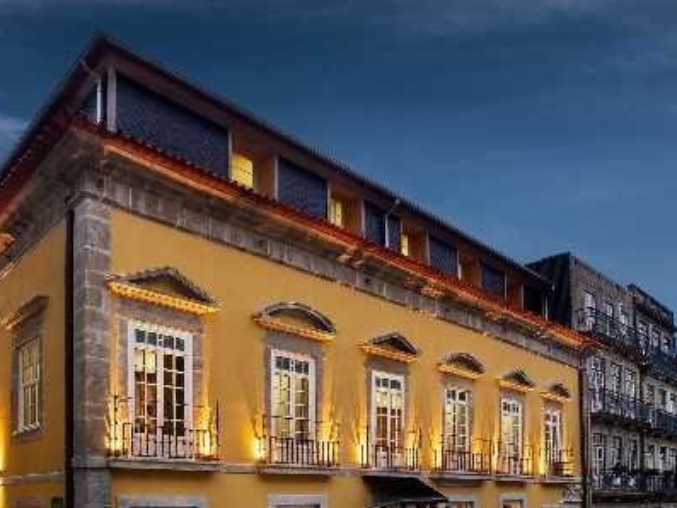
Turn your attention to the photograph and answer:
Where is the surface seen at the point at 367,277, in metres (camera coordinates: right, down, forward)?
(0.70, 0.56, 23.19)

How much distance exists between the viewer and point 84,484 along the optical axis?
15334 mm

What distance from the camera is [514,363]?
3036 centimetres

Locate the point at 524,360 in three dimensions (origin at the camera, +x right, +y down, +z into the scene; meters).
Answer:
(6.01, 3.46, 31.17)

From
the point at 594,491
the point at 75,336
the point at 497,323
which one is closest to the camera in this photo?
the point at 75,336

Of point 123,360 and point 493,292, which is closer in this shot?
point 123,360

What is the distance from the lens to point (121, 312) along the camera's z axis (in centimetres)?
1633

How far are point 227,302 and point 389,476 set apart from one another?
21.9 feet

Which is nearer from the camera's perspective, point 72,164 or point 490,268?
point 72,164

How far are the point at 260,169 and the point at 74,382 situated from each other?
728 cm

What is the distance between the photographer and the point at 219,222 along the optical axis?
735 inches

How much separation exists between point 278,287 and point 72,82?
19.4 ft

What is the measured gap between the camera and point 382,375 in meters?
23.2

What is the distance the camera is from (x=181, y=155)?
1869 cm

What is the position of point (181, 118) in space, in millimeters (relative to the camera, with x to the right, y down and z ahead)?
(-3154, -2725, 18997)

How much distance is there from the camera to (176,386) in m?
17.3

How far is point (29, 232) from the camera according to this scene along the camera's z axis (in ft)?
61.0

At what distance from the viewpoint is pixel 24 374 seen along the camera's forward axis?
18.5 m

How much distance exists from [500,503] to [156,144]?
16.2 meters

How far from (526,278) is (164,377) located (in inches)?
761

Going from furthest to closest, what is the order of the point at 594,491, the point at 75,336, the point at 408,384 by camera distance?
the point at 594,491 → the point at 408,384 → the point at 75,336

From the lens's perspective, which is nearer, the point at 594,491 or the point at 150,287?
the point at 150,287

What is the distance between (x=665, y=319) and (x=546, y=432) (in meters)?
19.4
